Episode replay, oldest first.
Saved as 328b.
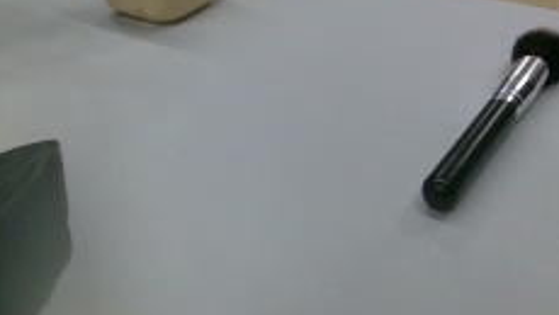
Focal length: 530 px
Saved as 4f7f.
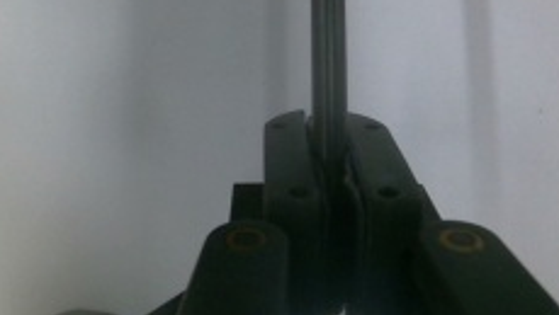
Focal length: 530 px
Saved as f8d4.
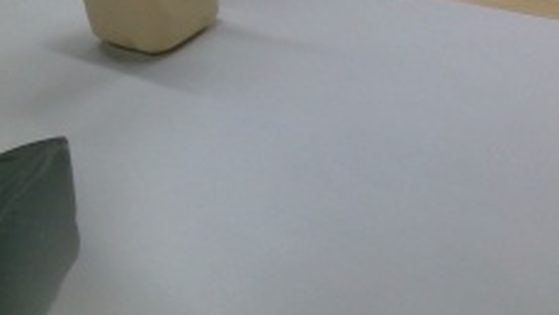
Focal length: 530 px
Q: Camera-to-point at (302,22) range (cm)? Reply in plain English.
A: Around 40 centimetres.
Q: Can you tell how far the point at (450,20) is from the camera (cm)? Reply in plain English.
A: Roughly 38 centimetres.
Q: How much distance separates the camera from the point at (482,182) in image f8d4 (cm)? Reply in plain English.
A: 25 centimetres from the camera.
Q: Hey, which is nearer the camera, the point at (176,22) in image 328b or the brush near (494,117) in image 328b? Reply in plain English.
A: The nearer one is the brush near (494,117) in image 328b.
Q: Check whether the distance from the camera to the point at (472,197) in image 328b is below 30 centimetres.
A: Yes.
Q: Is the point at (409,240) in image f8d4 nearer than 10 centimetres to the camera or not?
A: No.
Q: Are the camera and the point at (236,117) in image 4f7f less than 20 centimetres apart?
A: Yes.
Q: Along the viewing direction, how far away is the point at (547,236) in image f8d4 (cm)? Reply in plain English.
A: That's 22 centimetres.
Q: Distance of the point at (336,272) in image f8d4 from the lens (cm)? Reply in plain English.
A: The point at (336,272) in image f8d4 sits about 22 centimetres away.
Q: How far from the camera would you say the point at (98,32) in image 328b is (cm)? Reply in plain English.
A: Close to 41 centimetres.
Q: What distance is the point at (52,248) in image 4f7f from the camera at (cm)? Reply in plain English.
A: 16 centimetres, roughly.
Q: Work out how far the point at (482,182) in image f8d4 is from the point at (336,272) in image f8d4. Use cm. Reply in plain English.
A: About 9 centimetres.
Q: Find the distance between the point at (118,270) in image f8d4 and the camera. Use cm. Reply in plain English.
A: Close to 23 centimetres.
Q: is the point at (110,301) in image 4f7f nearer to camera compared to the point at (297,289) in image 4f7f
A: No.
